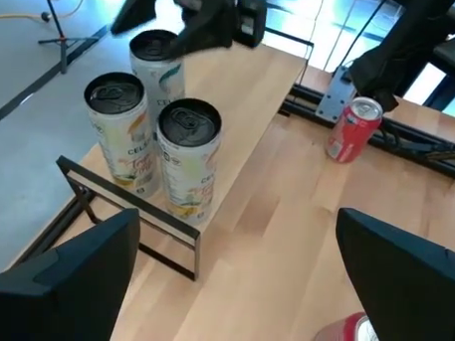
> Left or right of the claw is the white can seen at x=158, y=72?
left
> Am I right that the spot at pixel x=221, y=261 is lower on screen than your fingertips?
Yes.
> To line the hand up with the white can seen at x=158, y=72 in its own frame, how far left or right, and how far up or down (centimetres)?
It's 5.8 cm to the left and 3.3 cm up in the gripper's frame.
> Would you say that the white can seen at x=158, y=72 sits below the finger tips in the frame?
No.
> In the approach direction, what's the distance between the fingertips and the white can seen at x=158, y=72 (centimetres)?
Close to 24.0 cm.
